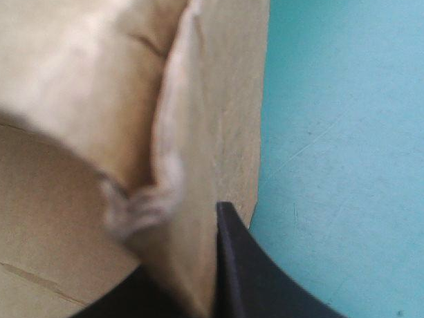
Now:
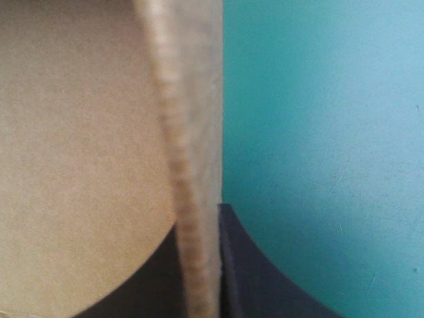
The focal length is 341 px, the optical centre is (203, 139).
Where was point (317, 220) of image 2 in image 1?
[265, 182]
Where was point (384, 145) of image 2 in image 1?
[412, 93]
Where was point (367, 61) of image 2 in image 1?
out of view
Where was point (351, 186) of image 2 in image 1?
[338, 143]
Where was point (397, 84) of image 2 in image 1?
out of view
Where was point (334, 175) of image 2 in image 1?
[315, 121]
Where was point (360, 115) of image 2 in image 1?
[387, 39]
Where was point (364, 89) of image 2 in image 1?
[404, 4]
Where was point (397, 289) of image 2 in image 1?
out of view
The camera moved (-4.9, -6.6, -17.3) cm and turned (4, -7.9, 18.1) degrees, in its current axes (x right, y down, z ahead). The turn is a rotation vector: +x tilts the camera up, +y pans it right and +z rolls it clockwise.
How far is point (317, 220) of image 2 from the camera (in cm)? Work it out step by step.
Same point in image 1: (265, 182)
Lens distortion: small
Corrected for the turn = (265, 182) rotated by (-4, 7.9, -18.1) degrees = (330, 178)
Shift in y = 178 - 220 = -42 px
Pixels from centre = 178 - 139 = 39 px
Depth = (focal length * move down - pixels from centre * move ahead) / shift = (341 * (-6.6) - 39 * (-17.3)) / (-42) = (-2250.6 - (-674.7)) / (-42) = -1575.9 / (-42) = 37.5 cm
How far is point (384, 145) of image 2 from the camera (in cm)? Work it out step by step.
Same point in image 1: (412, 93)
Lens distortion: small
Corrected for the turn = (412, 93) rotated by (-4, 7.9, -18.1) degrees = (455, 38)
Shift in y = 38 - 145 = -107 px
Pixels from centre = 38 - 139 = -101 px
Depth = (focal length * move down - pixels from centre * move ahead) / shift = (341 * (-6.6) - (-101) * (-17.3)) / (-107) = (-2250.6 - 1747.3) / (-107) = -3997.9 / (-107) = 37.4 cm
